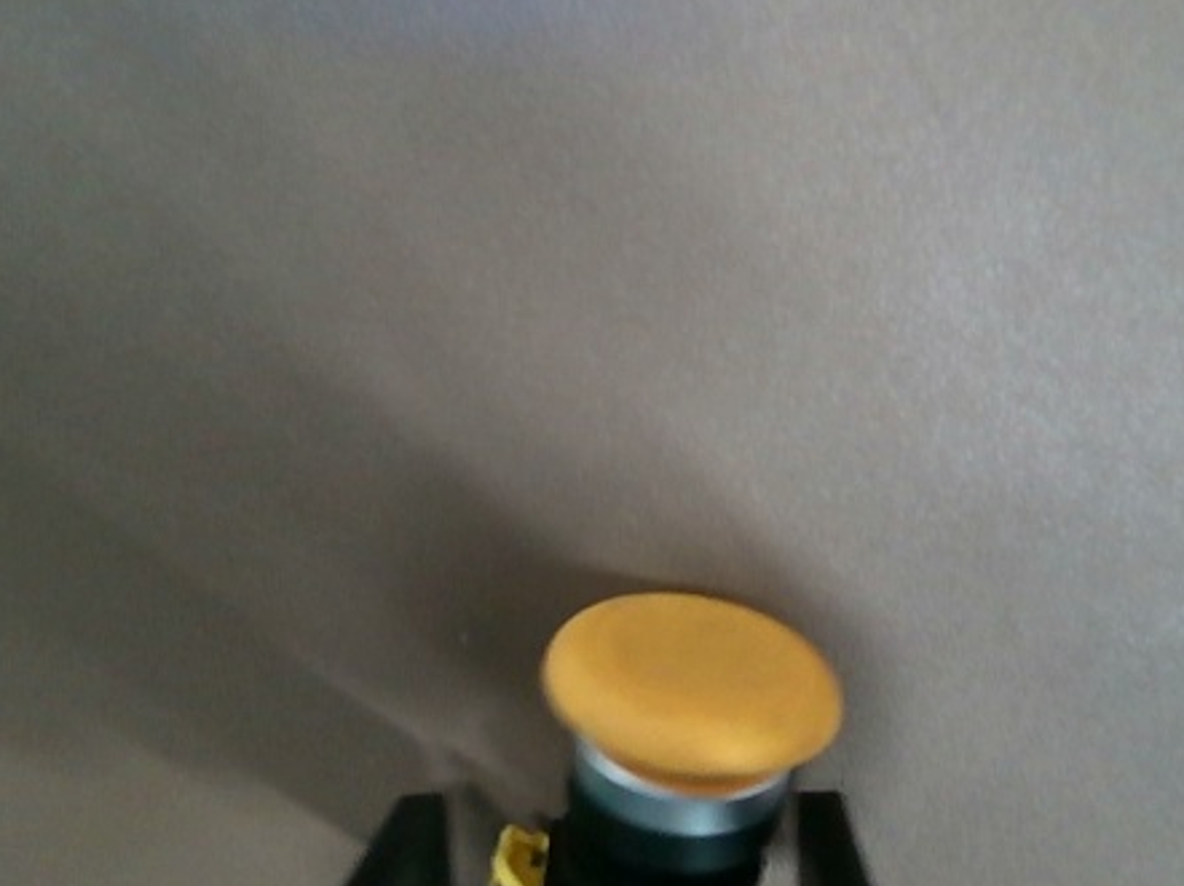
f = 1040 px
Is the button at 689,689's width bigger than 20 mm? Yes.
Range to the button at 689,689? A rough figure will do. 131 mm.
